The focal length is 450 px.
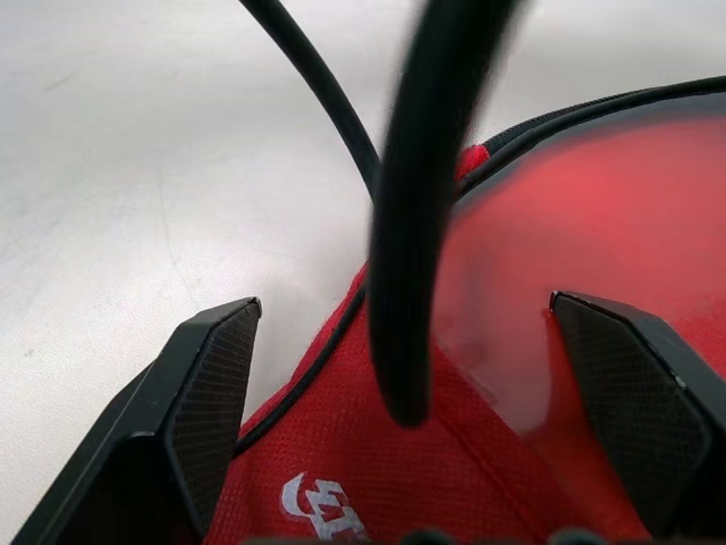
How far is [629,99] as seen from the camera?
123mm

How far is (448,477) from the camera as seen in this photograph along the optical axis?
0.083 m

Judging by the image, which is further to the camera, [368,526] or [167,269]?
[167,269]

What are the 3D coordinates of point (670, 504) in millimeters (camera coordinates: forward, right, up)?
(64, 46, -34)

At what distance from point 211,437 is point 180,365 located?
1.4 cm

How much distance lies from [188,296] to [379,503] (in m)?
0.080

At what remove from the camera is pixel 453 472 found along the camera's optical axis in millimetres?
83

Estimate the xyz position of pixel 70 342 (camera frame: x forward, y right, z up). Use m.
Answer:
(0.125, -0.081, -0.020)

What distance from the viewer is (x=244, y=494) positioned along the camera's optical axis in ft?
0.289

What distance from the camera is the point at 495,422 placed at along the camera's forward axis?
0.087m

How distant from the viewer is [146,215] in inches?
5.91

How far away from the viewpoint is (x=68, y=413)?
0.115 m

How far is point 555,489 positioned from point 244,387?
0.060 meters

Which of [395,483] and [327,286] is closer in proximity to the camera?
[395,483]

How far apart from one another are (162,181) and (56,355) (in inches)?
2.66

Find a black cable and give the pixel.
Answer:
(424,204)

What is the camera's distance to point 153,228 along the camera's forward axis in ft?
0.480

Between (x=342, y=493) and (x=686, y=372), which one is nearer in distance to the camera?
(x=686, y=372)
